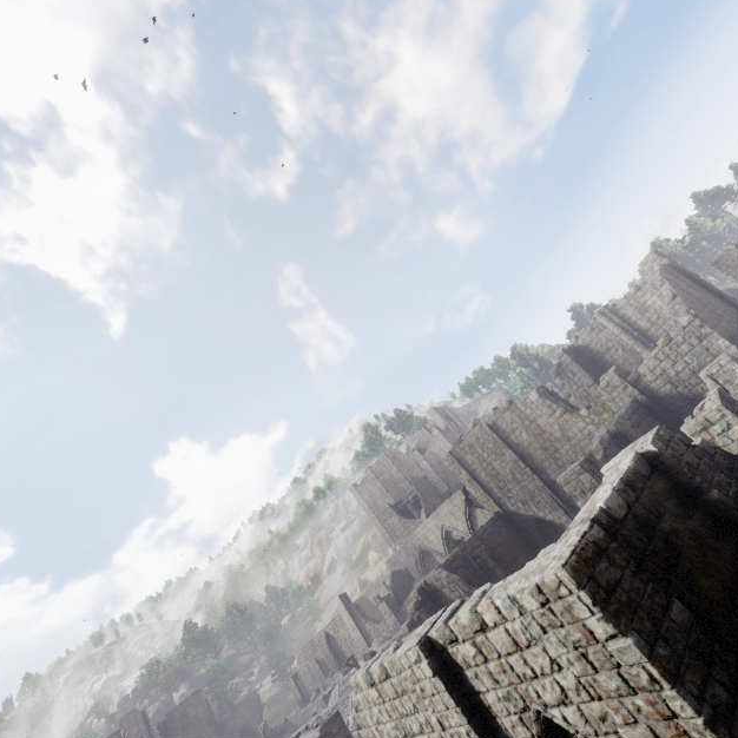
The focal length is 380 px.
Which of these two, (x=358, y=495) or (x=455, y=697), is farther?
(x=358, y=495)

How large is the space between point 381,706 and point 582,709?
25.0 ft

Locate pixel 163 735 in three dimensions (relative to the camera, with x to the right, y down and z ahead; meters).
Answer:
(-26.53, 47.34, 48.87)

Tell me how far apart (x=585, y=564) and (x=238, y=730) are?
64.3 meters

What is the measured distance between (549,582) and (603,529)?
1.69 m

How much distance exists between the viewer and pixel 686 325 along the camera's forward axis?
64.5ft

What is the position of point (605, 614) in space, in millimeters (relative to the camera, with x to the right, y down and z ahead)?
(3205, 3336, 5164)

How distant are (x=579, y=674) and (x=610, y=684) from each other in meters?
0.43

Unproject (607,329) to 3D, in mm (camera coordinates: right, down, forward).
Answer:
(19153, -3121, 30378)

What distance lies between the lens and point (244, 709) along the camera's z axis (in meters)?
49.9

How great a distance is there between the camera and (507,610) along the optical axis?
6853 millimetres

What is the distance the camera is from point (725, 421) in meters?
11.6

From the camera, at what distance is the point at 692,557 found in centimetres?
680

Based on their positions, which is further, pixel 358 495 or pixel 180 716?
pixel 358 495

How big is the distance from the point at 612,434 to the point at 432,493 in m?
38.0

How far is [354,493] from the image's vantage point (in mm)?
67032

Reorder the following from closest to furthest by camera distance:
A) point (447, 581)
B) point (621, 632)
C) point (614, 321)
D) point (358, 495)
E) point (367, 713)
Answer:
point (621, 632)
point (367, 713)
point (447, 581)
point (614, 321)
point (358, 495)

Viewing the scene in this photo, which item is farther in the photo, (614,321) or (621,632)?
(614,321)

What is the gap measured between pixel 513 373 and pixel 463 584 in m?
50.2

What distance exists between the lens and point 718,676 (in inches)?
199

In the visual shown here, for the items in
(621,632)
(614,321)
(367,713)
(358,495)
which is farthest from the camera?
(358,495)

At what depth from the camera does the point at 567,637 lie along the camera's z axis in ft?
18.6

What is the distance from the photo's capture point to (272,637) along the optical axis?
74.9 meters
